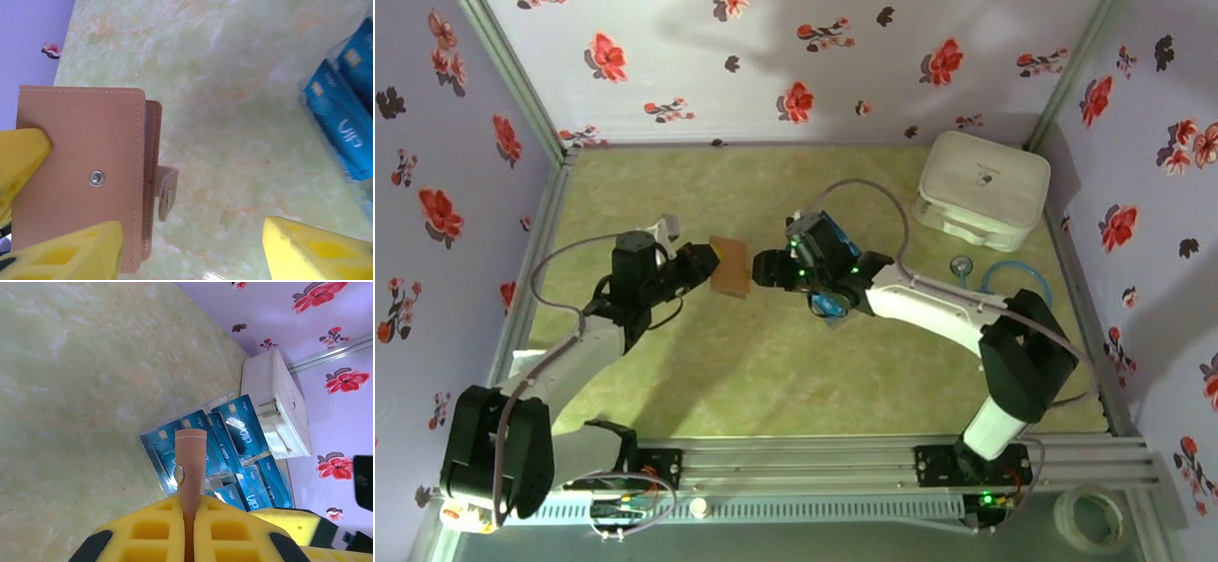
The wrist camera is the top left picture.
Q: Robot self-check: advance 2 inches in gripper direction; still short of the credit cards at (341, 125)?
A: Yes
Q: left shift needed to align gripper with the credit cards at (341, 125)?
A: No
